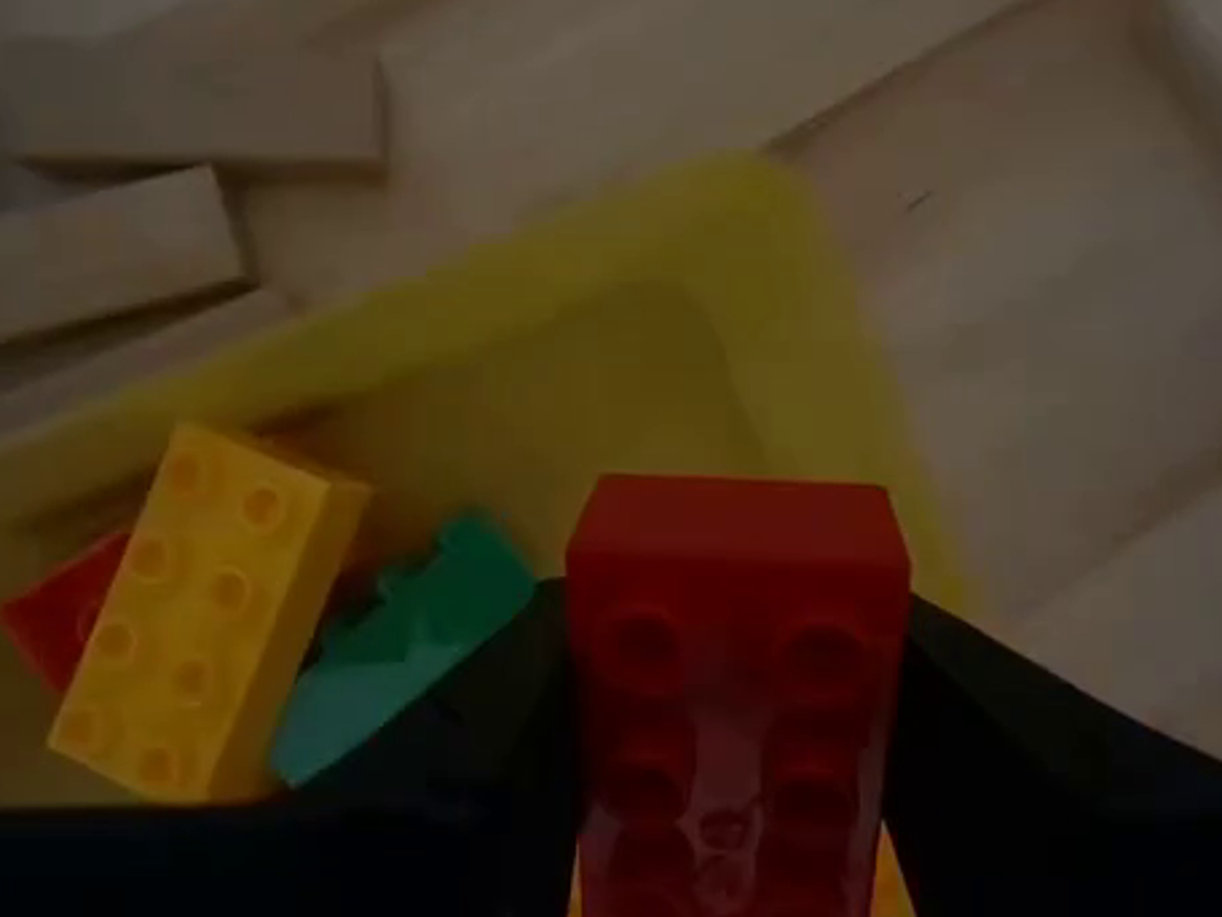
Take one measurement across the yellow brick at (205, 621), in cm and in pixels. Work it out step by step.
True size ≈ 3.6 cm
Opposite edges: (111, 583), (302, 661)
Size in the image = √((302 - 111)² + (661 - 583)²) = 206 px
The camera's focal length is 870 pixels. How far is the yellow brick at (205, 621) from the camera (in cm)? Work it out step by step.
Distance = focal length × true size / size in the image = 870 × 3.6 / 206 = 15.2 cm
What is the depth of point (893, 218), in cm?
21.9
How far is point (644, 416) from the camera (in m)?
0.212
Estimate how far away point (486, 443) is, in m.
0.207
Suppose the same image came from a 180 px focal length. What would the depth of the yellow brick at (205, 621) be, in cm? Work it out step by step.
Distance = focal length × true size / size in the image = 180 × 3.6 / 206 = 3.1 cm
